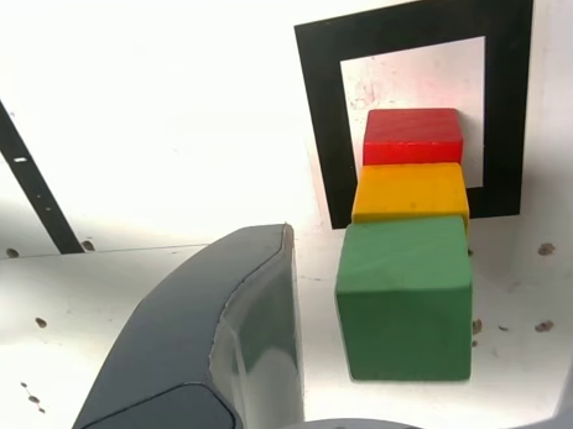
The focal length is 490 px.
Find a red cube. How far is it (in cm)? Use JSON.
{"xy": [402, 136], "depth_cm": 20.0}
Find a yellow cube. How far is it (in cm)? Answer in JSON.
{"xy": [394, 192], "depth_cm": 18.1}
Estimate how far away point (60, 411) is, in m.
0.455
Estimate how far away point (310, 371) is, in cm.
35.0
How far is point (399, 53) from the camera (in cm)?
21.2
